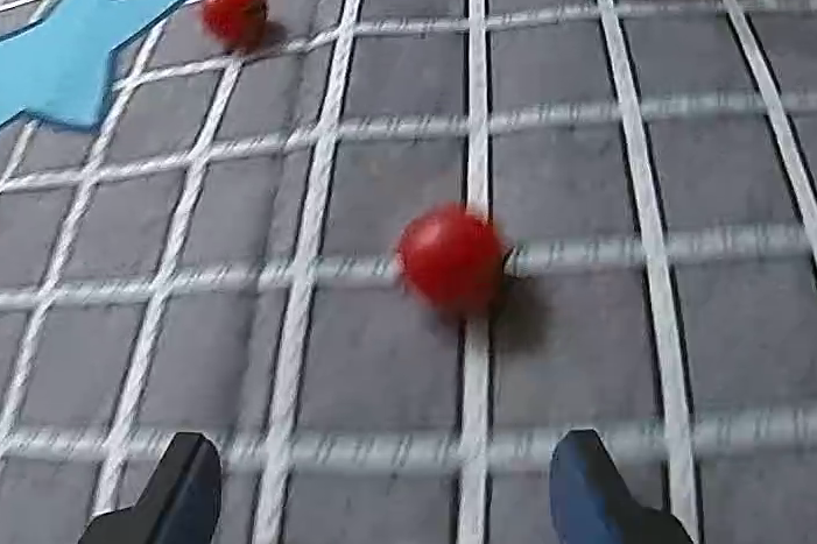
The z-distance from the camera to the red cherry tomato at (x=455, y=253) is 14.0 centimeters.
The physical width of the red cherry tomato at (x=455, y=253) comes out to 2.2 centimeters.
